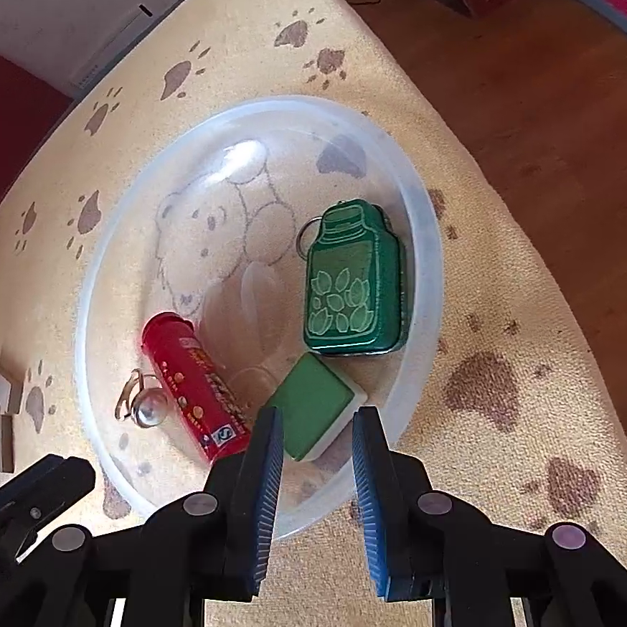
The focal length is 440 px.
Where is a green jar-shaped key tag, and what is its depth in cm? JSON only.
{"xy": [355, 255], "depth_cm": 18.1}
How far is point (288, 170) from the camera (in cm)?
24.2
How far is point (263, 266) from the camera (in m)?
0.233
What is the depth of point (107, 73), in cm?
44.0
